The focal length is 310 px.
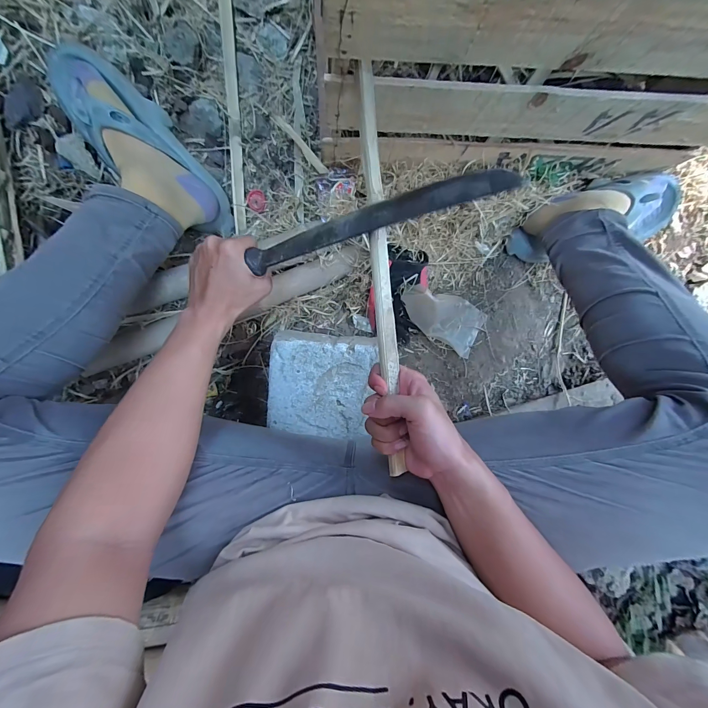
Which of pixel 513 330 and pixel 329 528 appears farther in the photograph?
pixel 513 330

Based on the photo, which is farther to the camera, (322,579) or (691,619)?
(691,619)

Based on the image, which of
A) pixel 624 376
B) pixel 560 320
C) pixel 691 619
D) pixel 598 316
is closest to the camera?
pixel 624 376

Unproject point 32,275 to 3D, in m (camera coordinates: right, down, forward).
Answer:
(-0.362, -0.088, 0.354)

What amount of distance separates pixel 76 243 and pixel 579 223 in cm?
68.1

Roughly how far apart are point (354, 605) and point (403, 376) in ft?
0.63

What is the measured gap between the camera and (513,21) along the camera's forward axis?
26.4 centimetres

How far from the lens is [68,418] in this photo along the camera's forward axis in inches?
12.81

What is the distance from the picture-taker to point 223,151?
53.4cm

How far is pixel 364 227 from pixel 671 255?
0.71m

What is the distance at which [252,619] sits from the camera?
0.22 metres

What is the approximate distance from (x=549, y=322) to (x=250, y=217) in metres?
0.60

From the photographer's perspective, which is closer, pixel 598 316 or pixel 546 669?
pixel 546 669

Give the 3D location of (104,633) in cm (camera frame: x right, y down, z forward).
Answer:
(-15.4, 17.2, 19.4)

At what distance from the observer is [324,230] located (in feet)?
1.11

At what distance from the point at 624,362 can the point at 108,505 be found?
54.2cm

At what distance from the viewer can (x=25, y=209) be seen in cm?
49.7

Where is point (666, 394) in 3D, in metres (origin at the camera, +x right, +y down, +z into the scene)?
(0.321, 0.042, 0.324)

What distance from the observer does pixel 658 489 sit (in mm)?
279

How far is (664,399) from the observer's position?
31.2cm

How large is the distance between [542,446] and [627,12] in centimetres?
38.1

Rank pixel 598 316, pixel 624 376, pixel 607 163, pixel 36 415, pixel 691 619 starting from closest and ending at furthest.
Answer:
pixel 36 415
pixel 624 376
pixel 598 316
pixel 607 163
pixel 691 619

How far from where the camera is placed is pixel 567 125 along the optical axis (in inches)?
16.13
